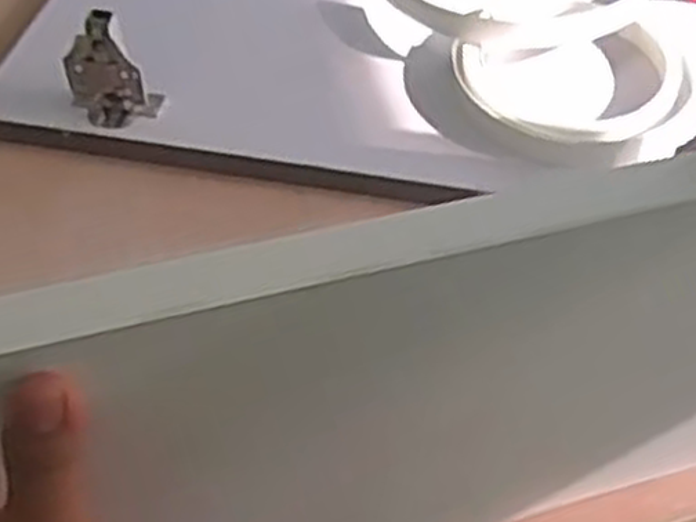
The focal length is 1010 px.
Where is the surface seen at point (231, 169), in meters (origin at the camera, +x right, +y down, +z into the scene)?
(-0.077, -0.063, 0.706)

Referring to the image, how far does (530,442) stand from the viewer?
549mm

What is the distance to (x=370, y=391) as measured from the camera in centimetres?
52.7

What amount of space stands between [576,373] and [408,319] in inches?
4.09

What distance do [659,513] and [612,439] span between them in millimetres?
48

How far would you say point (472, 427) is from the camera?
1.784ft

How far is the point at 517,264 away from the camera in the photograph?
54.7 cm

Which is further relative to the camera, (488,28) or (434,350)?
(488,28)

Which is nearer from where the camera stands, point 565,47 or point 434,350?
point 434,350

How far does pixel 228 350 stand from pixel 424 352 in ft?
0.340

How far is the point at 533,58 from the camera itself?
732mm

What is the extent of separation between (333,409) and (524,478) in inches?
4.52

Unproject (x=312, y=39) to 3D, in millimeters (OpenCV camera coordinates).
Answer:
(-25, -168, 778)

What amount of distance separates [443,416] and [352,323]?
7.3 centimetres

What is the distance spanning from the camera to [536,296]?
0.552 meters

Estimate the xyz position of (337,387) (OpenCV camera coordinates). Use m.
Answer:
(-0.004, 0.064, 0.520)

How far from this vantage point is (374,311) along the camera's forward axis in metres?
0.527

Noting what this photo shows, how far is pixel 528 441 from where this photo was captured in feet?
1.799

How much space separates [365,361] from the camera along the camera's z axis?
0.525 meters

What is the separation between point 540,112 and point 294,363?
0.297 meters
